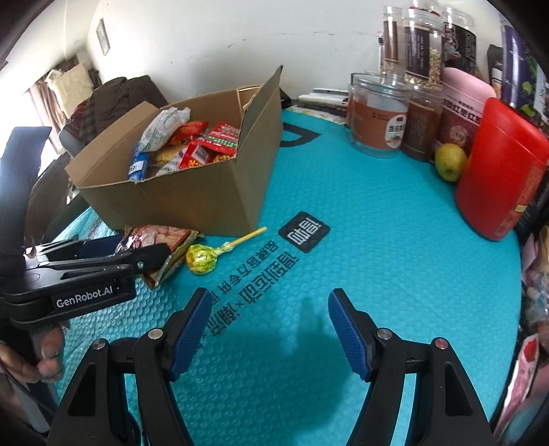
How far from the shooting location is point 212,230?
201 millimetres

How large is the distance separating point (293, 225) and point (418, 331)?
15.1cm

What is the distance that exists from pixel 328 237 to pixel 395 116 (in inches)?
7.47

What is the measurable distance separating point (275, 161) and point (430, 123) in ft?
0.78

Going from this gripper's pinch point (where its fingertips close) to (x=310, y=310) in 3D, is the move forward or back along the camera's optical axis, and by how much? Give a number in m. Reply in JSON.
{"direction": "forward", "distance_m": 0.024}

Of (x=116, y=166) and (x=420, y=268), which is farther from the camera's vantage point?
(x=116, y=166)

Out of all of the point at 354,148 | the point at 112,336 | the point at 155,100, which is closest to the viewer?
the point at 112,336

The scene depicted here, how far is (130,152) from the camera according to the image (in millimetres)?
273

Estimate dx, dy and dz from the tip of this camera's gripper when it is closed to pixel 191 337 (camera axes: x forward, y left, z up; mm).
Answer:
(-45, 37, -11)

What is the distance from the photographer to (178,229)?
0.18 m

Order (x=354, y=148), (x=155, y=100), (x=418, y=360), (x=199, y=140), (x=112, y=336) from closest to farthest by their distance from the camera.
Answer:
(x=418, y=360) → (x=112, y=336) → (x=199, y=140) → (x=354, y=148) → (x=155, y=100)

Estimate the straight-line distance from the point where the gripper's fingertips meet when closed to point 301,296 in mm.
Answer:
41

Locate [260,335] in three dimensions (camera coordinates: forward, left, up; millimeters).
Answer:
(146, 7, -76)

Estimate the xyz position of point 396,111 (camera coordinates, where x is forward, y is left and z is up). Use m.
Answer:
(0.202, -0.161, 0.158)

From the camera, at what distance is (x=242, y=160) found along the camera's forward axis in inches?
6.01

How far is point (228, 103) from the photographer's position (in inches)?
12.00

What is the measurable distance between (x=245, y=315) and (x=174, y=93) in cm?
111.9

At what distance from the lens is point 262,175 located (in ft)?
0.70

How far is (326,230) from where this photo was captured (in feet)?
0.65

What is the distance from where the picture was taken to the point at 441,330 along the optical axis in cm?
11.7

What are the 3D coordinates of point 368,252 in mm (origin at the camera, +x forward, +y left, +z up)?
(176, -88, -16)

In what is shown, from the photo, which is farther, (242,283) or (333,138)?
(333,138)

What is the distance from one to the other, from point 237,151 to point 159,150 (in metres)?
0.23

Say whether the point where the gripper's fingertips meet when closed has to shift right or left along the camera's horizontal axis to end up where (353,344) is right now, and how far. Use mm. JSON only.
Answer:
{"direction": "right", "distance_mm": 34}

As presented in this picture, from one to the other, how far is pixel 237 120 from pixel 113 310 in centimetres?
34.2

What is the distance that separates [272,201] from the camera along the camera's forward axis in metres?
0.23

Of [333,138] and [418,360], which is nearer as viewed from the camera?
[418,360]
